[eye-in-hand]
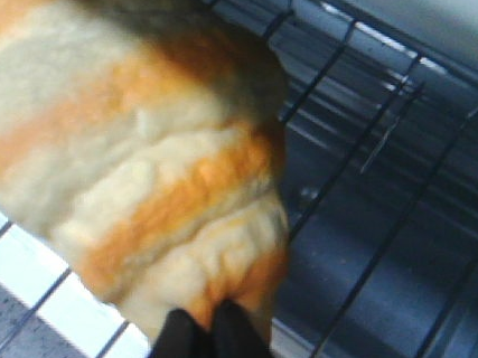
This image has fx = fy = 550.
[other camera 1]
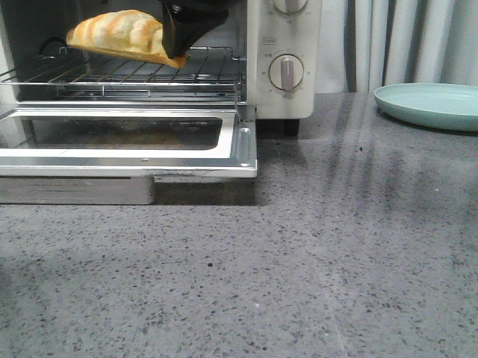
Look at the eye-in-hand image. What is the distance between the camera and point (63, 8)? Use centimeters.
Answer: 12.5
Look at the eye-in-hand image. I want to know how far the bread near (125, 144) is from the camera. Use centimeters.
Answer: 11.5
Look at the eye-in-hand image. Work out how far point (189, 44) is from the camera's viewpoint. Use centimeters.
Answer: 12.5
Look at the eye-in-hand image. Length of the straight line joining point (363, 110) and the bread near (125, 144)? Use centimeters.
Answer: 16.2
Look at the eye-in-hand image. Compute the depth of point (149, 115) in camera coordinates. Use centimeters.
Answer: 11.5
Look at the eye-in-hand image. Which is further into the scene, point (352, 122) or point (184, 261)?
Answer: point (352, 122)
